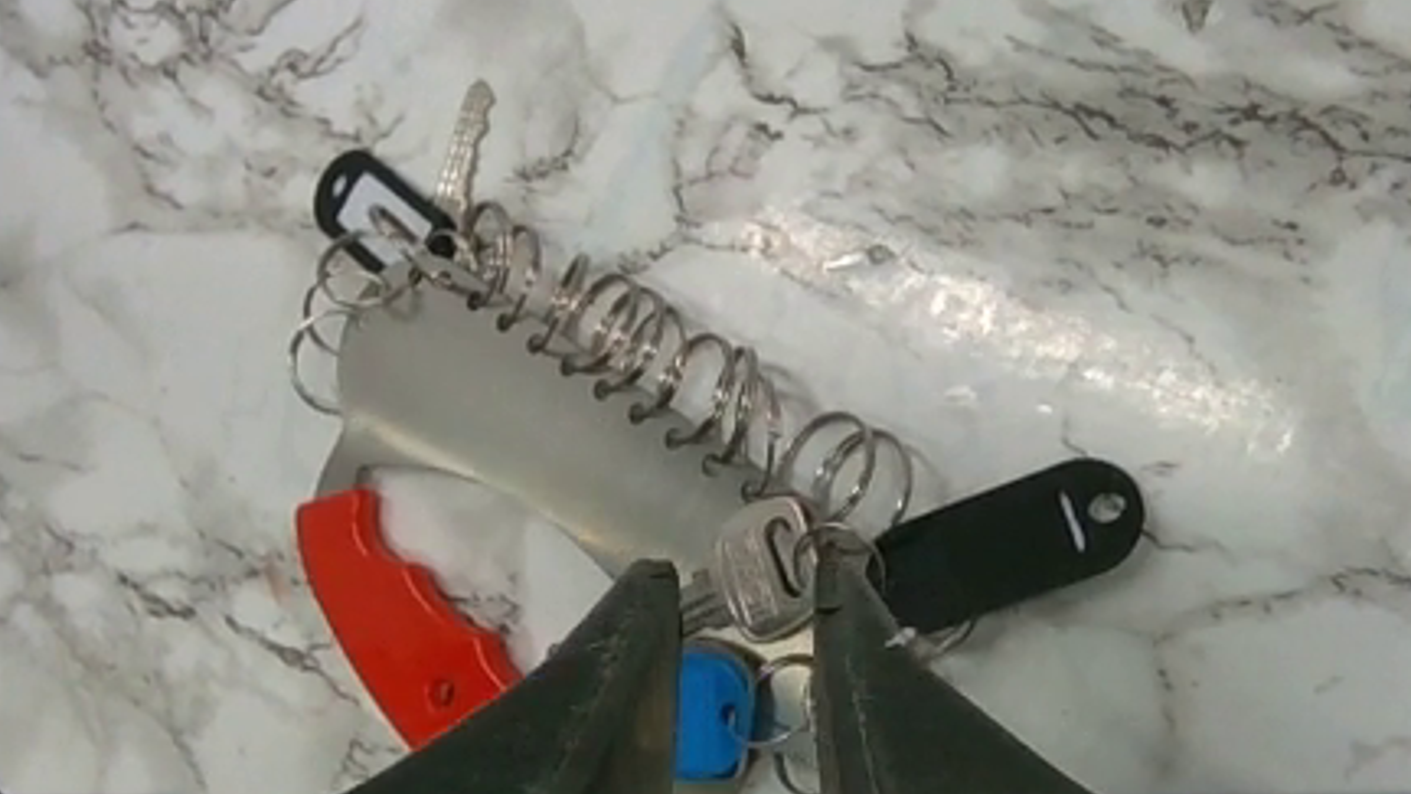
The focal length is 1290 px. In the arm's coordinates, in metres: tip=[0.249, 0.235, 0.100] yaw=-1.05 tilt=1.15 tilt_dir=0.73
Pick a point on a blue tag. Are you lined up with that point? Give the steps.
Blue tag: at (716, 704)
Spot straight below the gripper: (971, 638)
Gap right in the image ≈ -0.044 m
Gap up in the image ≈ -0.010 m
Image right, in the arm's axes = (cos(yaw), sin(yaw)) = (cos(-1.05), sin(-1.05)) = (0.498, -0.867)
Image up, in the arm's axes = (-sin(yaw), cos(yaw)) = (0.867, 0.498)
Move = gap right × image right + gap up × image up = -0.044 × (0.498, -0.867) + (-0.010) × (0.867, 0.498) = (-0.031, 0.033) m
New position = tip + move = (0.249, 0.235) + (-0.031, 0.033) = (0.218, 0.268) m
Length of the move = √((-0.031)² + 0.033²) = 0.045 m
Lined up (within 0.02 m)? 0.045 ≥ 0.02, so no
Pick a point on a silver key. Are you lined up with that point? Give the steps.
Silver key: at (756, 589)
Spot straight below the gripper: (971, 638)
Gap right in the image ≈ -0.037 m
Gap up in the image ≈ 0.010 m
Image right, in the arm's axes = (cos(yaw), sin(yaw)) = (cos(-1.05), sin(-1.05)) = (0.498, -0.867)
Image up, in the arm's axes = (-sin(yaw), cos(yaw)) = (0.867, 0.498)
Move = gap right × image right + gap up × image up = -0.037 × (0.498, -0.867) + 0.010 × (0.867, 0.498) = (-0.010, 0.037) m
New position = tip + move = (0.249, 0.235) + (-0.010, 0.037) = (0.239, 0.272) m
Length of the move = √((-0.010)² + 0.037²) = 0.038 m
Lined up (within 0.02 m)? 0.038 ≥ 0.02, so no
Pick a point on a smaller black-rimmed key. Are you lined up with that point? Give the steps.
Smaller black-rimmed key: at (1037, 534)
Spot straight below the gripper: (971, 638)
Gap right in the image ≈ 0.015 m
Gap up in the image ≈ 0.017 m
Image right, in the arm's axes = (cos(yaw), sin(yaw)) = (cos(-1.05), sin(-1.05)) = (0.498, -0.867)
Image up, in the arm's axes = (-sin(yaw), cos(yaw)) = (0.867, 0.498)
Move = gap right × image right + gap up × image up = 0.015 × (0.498, -0.867) + 0.017 × (0.867, 0.498) = (0.022, -0.005) m
New position = tip + move = (0.249, 0.235) + (0.022, -0.005) = (0.271, 0.230) m
Length of the move = √(0.022² + (-0.005)²) = 0.023 m
Lined up (within 0.02 m)? 0.023 ≥ 0.02, so no
